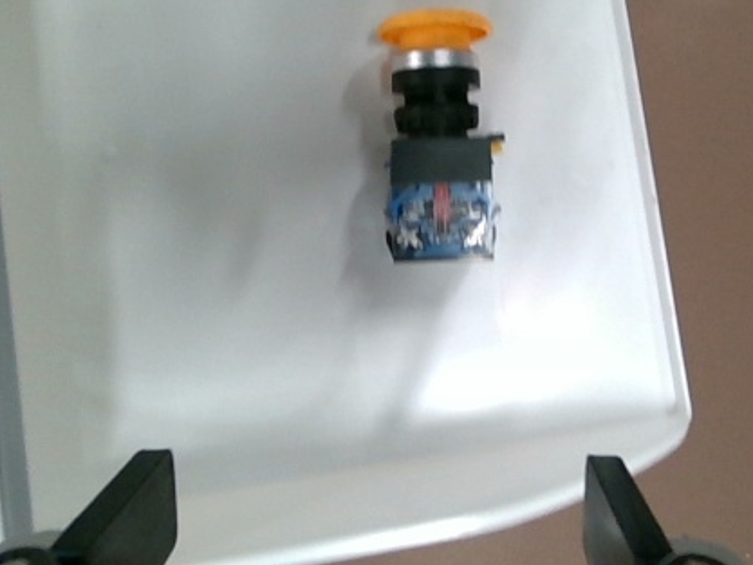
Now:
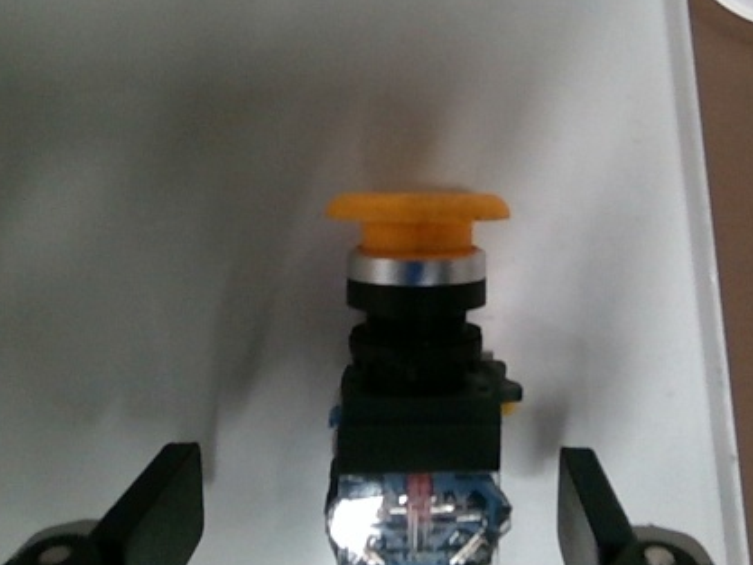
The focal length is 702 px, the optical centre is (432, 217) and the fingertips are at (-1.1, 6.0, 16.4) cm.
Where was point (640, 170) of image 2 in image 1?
[584, 17]
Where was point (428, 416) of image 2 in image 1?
[445, 144]
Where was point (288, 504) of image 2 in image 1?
[356, 242]
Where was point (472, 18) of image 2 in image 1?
out of view
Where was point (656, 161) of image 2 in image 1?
[595, 9]
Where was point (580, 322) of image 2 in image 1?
[548, 116]
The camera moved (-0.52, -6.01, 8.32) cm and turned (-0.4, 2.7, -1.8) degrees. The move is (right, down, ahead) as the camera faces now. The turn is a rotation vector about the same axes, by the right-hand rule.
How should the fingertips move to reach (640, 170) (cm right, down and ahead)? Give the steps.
Same point in image 1: (584, 17)
Lens distortion: small
With the camera's turn undone = (584, 17) rotated by (0.4, -2.7, 1.8) degrees = (556, 18)
Shift in y = 18 − 170 = -152 px
Pixels from centre = 18 − 217 = -199 px
Depth = (focal length × move down − pixels from centre × move ahead) / shift = (702 × (-6.01) − (-199) × 8.32) / (-152) = (-4219.02 − (-1655.68)) / (-152) = -2563.34 / (-152) = 16.9 cm
Right of the camera = (x − centre x) × depth / focal length = (640 − 432) × 16.9 / 702 = 5.0 cm
Down from the camera = (y − centre y) × depth / focal length = (170 − 217) × 16.9 / 702 = -1.1 cm
From the fingertips = (right, down, depth) − fingertips = (5.0, -1.1, 16.9) − (-1.1, 6.0, 16.4) = (6.1, -7.1, 0.5) cm
Between the fingers? no
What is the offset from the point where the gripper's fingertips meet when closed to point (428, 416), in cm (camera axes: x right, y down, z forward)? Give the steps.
Same point in image 1: (445, 144)
Lens distortion: small
With the camera's turn undone = (445, 144) rotated by (0.4, -2.7, 1.8) degrees = (414, 139)
Shift in y = 139 − 416 = -277 px
Pixels from centre = 139 − 217 = -78 px
Depth = (focal length × move down − pixels from centre × move ahead) / shift = (702 × (-6.01) − (-78) × 8.32) / (-277) = (-4219.02 − (-648.96)) / (-277) = -3570.06 / (-277) = 12.9 cm
Right of the camera = (x − centre x) × depth / focal length = (428 − 432) × 12.9 / 702 = -0.1 cm
Down from the camera = (y − centre y) × depth / focal length = (416 − 217) × 12.9 / 702 = 3.7 cm
From the fingertips = (right, down, depth) − fingertips = (-0.1, 3.7, 12.9) − (-1.1, 6.0, 16.4) = (1.0, -2.3, -3.5) cm
Between the fingers? no
